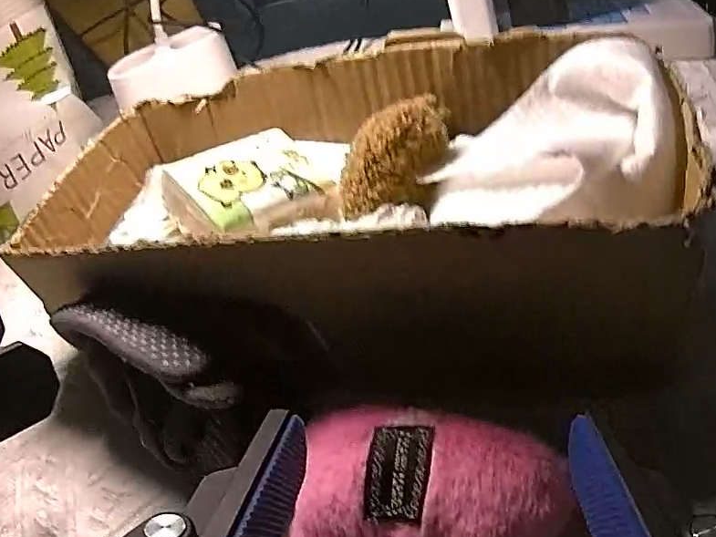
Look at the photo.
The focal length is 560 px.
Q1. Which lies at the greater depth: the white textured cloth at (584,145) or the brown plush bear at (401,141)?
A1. the brown plush bear

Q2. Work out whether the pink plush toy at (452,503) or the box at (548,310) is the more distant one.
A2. the box

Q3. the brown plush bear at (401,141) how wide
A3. 37 millimetres

